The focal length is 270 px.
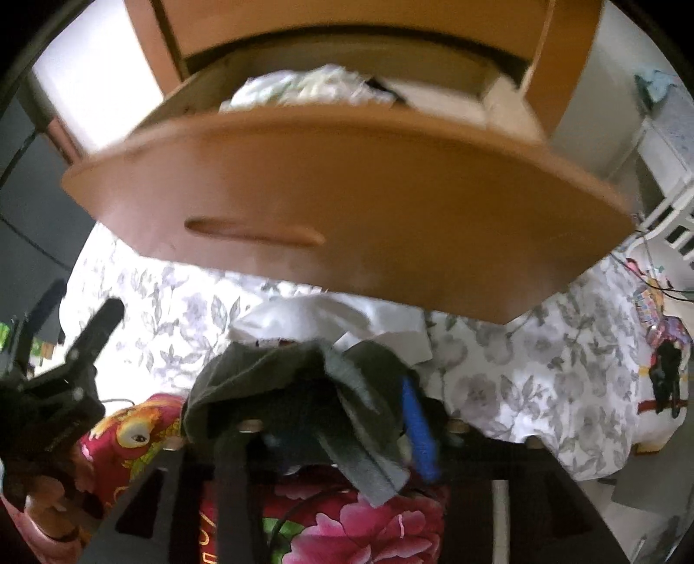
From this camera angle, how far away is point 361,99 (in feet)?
0.553

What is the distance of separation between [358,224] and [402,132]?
0.185 ft

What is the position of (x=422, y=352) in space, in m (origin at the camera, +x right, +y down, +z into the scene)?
(0.083, 0.056, 0.305)

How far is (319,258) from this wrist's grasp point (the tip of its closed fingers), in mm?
77

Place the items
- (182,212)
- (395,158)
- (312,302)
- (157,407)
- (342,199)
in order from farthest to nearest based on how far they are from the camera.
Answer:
(312,302)
(157,407)
(182,212)
(342,199)
(395,158)

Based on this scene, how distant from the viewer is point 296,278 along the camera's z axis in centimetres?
20.2

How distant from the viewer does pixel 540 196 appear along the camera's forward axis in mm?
74

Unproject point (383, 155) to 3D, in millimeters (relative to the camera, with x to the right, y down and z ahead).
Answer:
(11, -51, 81)

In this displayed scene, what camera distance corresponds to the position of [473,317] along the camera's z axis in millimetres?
195

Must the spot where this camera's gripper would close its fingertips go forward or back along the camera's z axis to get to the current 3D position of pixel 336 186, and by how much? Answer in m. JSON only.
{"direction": "back", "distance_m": 0.029}

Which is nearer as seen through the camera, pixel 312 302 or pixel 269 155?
pixel 269 155

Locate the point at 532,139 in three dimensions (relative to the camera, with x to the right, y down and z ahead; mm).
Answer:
(128, -118, 129)

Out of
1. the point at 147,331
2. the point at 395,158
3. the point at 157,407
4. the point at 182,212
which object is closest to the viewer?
the point at 395,158

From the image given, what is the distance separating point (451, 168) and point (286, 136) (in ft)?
0.193

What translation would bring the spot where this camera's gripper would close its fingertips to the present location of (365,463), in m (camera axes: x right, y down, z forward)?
(0.007, 0.059, 0.011)

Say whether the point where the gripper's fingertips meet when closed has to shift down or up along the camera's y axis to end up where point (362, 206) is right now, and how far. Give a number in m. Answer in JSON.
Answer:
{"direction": "up", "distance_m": 0.079}

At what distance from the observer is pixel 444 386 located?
0.296m

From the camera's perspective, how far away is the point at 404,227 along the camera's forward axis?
11.6 centimetres

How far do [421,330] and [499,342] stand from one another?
0.113 meters

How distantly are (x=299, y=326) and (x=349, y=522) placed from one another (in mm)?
176

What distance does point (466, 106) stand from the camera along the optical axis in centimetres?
23.4

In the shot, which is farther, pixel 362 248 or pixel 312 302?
pixel 312 302

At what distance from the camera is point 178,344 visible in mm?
321

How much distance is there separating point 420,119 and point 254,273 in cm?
18.0

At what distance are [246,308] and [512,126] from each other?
0.367 m

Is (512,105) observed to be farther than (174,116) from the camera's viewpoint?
No

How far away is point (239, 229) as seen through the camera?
0.502 ft
